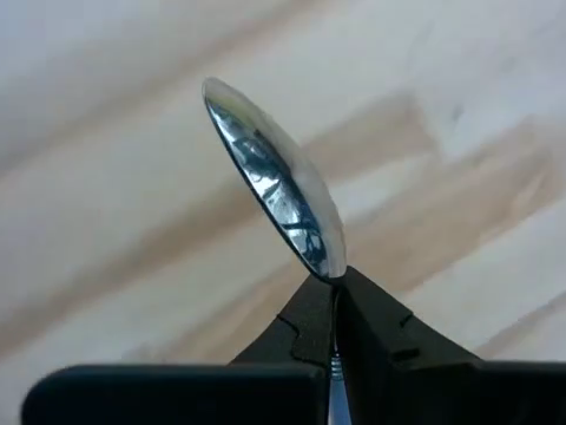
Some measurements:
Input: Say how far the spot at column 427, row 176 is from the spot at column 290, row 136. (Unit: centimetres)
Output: approximately 6.8 cm
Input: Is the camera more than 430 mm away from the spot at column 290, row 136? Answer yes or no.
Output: no
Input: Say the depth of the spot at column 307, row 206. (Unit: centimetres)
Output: approximately 9.3 cm
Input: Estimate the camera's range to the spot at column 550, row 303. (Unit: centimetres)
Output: approximately 18.9 cm
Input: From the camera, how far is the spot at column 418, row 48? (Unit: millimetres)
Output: approximately 174 mm
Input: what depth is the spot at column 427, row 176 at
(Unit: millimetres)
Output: approximately 179 mm
